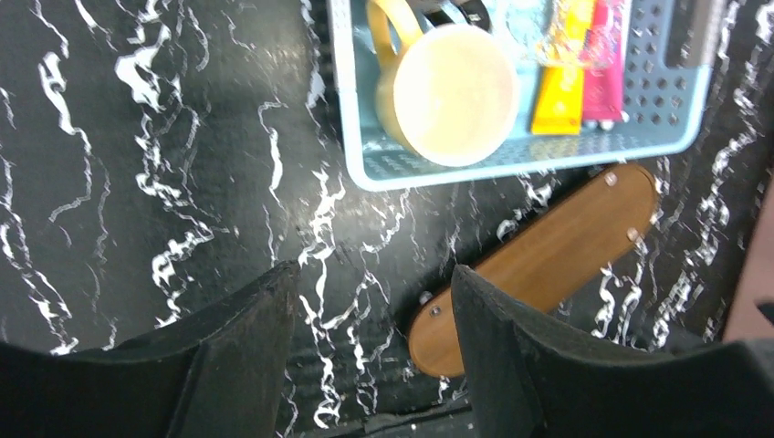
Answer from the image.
the yellow mug left-right relation to gripper: Right.
end effector lateral offset to the tray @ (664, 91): Right by 24.7 cm.
the yellow mug offset from the jaw tips along pointing direction: 13.5 cm.
